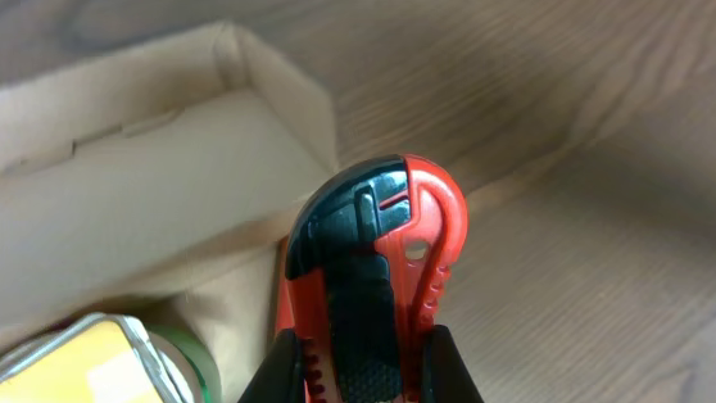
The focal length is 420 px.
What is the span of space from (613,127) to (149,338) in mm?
365

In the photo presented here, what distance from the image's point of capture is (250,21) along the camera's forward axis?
0.296 meters

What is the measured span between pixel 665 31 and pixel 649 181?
154 millimetres

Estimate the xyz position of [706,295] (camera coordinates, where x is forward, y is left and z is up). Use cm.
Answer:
(32.7, -27.4, -7.4)

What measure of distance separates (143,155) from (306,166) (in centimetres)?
9.5

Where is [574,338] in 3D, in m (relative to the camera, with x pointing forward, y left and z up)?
(0.294, -0.153, -0.097)

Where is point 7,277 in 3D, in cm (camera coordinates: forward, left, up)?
(15.9, 13.8, -3.0)

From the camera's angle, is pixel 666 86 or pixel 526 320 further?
pixel 666 86

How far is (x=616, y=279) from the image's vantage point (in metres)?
0.312

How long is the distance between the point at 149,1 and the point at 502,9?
0.272 metres

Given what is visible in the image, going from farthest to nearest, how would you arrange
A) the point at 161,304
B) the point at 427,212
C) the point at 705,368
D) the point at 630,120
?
1. the point at 630,120
2. the point at 705,368
3. the point at 161,304
4. the point at 427,212

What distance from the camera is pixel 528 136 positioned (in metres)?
0.325

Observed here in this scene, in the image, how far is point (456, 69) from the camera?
0.325m

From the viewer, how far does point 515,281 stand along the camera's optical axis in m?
0.294

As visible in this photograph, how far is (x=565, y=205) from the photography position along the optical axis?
318 millimetres

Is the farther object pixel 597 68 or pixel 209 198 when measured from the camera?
pixel 597 68

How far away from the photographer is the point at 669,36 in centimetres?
38.5

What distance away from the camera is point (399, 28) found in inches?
12.68

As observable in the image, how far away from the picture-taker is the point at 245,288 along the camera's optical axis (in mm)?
253

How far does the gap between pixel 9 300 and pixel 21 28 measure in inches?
7.91

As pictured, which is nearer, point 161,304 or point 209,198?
point 209,198

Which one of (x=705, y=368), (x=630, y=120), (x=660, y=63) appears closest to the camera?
(x=705, y=368)

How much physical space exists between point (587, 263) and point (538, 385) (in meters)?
0.097
